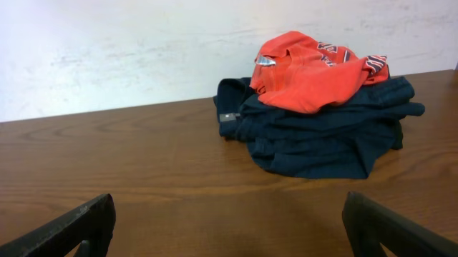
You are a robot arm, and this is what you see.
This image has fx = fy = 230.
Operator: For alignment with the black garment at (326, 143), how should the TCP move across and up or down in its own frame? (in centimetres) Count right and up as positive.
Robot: [+15.0, -9.7]
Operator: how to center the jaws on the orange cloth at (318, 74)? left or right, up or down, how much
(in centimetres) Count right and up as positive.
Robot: [+13.0, +0.3]
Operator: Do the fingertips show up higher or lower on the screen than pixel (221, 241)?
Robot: higher
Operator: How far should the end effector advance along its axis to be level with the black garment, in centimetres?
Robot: 23.8
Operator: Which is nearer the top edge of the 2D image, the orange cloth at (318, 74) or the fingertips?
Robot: the orange cloth at (318, 74)
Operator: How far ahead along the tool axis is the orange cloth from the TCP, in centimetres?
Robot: 26.2
